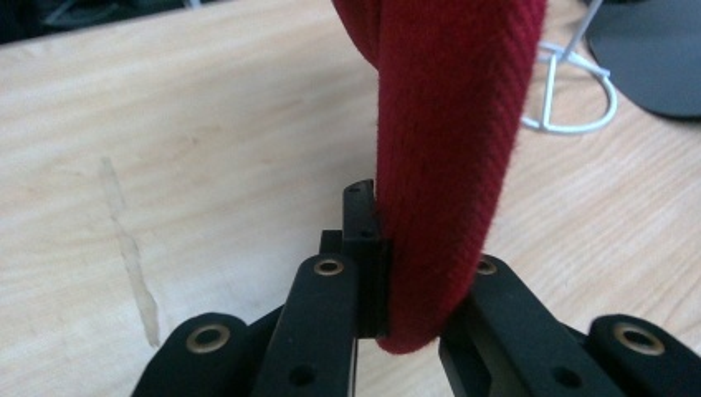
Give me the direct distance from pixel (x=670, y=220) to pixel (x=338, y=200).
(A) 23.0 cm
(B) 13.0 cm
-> A
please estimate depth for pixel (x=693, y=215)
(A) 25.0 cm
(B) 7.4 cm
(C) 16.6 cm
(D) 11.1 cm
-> A
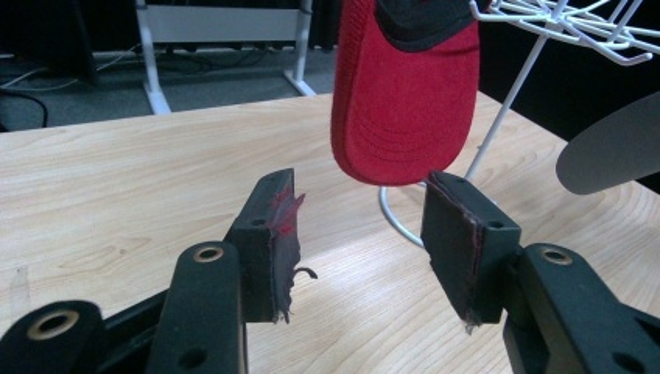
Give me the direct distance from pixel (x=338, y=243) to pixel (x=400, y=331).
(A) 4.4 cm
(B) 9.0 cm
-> B
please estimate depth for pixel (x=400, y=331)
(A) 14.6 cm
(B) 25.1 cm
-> B
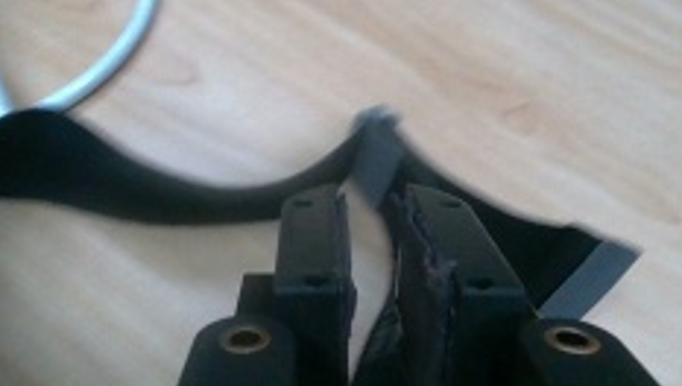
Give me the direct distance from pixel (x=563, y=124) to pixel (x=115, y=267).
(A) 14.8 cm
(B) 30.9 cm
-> A
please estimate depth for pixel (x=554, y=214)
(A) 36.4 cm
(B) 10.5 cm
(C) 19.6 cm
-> C
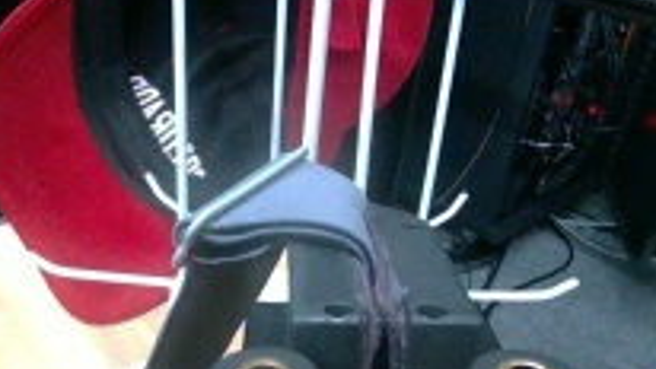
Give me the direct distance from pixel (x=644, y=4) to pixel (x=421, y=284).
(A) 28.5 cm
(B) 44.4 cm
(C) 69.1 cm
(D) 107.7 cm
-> D
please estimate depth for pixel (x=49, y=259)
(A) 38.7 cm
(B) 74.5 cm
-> A
